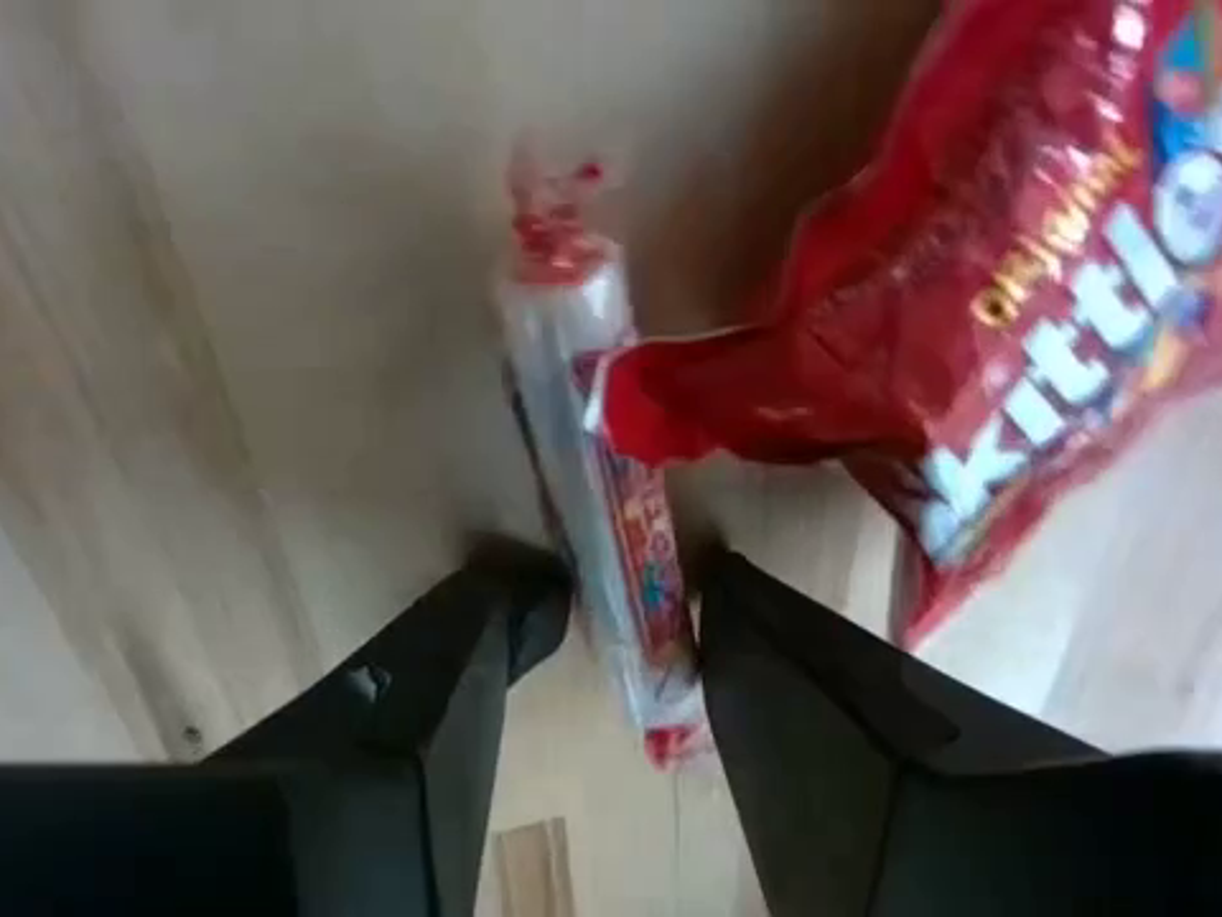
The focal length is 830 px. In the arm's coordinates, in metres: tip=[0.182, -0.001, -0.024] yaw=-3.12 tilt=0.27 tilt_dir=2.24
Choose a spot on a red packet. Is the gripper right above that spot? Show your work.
Red packet: pixel (1001, 334)
Spot straight below the gripper: (617, 596)
Error right in the picture ≈ 0.025 m
Error up in the picture ≈ 0.046 m
Picture right, in the arm's axes = (cos(yaw), sin(yaw)) = (cos(-3.12), sin(-3.12)) = (-1.000, -0.022)
Picture up, in the arm's axes = (-sin(yaw), cos(yaw)) = (0.022, -1.000)
Move = error right × picture right + error up × picture up = 0.025 × (-1.000, -0.022) + 0.046 × (0.022, -1.000) = (-0.024, -0.047) m
New position = tip + move = (0.182, -0.001) + (-0.024, -0.047) = (0.158, -0.048) m
Length of the move = √((-0.024)² + (-0.047)²) = 0.053 m
Lined up (within 0.02 m)? 0.053 ≥ 0.02, so no
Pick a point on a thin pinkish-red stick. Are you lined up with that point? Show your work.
Thin pinkish-red stick: pixel (607, 513)
Spot straight below the gripper: (617, 596)
Error right in the picture ≈ -0.005 m
Error up in the picture ≈ 0.024 m
Picture right, in the arm's axes = (cos(yaw), sin(yaw)) = (cos(-3.12), sin(-3.12)) = (-1.000, -0.022)
Picture up, in the arm's axes = (-sin(yaw), cos(yaw)) = (0.022, -1.000)
Move = error right × picture right + error up × picture up = -0.005 × (-1.000, -0.022) + 0.024 × (0.022, -1.000) = (0.006, -0.024) m
New position = tip + move = (0.182, -0.001) + (0.006, -0.024) = (0.188, -0.025) m
Length of the move = √(0.006² + (-0.024)²) = 0.025 m
Lined up (within 0.02 m)? 0.025 ≥ 0.02, so no
